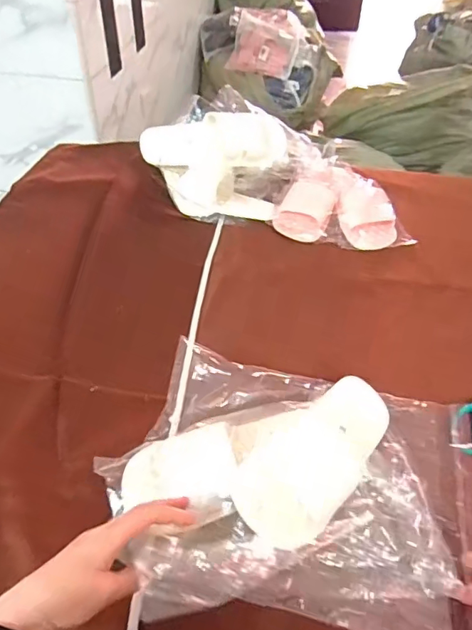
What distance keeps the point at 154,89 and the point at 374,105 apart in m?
0.869

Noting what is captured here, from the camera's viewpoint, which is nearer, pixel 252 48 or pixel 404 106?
pixel 404 106

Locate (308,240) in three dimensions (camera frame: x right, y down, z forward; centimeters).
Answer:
(13.0, -13.3, 88.1)

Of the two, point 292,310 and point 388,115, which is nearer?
point 292,310

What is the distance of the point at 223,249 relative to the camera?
869 mm

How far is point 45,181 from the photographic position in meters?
1.011

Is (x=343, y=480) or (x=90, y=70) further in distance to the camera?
(x=90, y=70)

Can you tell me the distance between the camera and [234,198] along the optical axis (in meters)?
0.950

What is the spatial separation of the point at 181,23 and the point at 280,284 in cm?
188.3

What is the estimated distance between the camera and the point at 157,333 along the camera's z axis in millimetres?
725

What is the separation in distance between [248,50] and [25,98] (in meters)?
1.247

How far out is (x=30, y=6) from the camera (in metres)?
1.303

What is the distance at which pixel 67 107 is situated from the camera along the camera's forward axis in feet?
4.910

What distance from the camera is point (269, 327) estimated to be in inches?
30.07

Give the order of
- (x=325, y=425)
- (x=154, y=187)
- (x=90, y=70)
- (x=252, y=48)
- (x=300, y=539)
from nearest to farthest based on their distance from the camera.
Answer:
1. (x=300, y=539)
2. (x=325, y=425)
3. (x=154, y=187)
4. (x=90, y=70)
5. (x=252, y=48)

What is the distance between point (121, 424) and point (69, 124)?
4.055ft

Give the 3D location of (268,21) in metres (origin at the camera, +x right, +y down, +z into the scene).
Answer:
(0.153, -1.399, 2.342)

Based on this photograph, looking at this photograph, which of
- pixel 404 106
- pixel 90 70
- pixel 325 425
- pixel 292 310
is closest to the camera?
pixel 325 425

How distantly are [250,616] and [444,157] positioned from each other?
1.861 m

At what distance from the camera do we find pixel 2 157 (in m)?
1.619

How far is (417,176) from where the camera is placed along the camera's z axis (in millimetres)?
1072

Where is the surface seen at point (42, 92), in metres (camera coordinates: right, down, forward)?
(-0.580, -0.667, 1.466)

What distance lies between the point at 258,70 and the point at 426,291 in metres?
1.892
